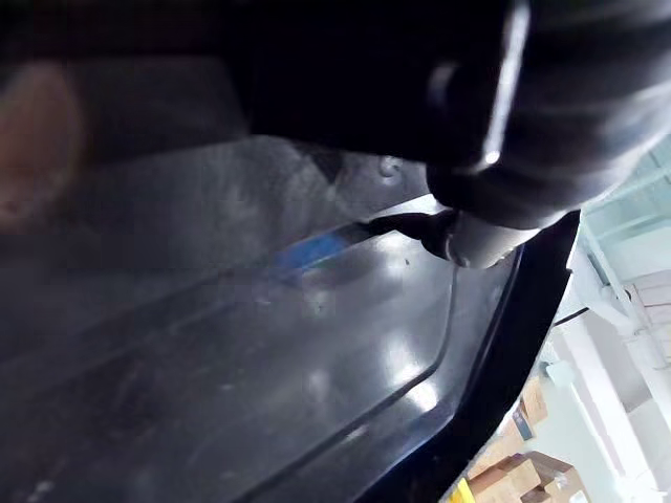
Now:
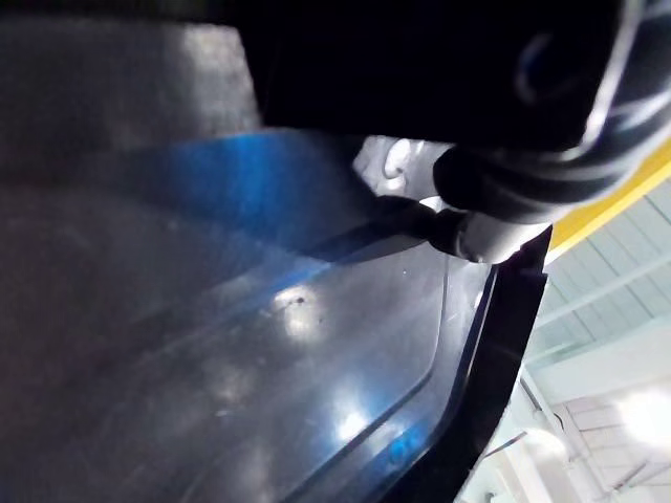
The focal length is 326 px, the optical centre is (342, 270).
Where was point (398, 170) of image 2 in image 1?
moved
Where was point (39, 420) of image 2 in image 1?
out of view
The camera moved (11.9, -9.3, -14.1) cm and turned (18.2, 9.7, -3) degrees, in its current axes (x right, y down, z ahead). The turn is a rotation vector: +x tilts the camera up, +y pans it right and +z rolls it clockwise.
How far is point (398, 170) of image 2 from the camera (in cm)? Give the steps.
Match in image 1: it moved, so can't triangulate
Depth by eye ≈ 10.1 cm
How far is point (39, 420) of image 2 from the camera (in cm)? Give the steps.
Match in image 1: out of view, so can't triangulate
Depth by eye ≈ 6.6 cm
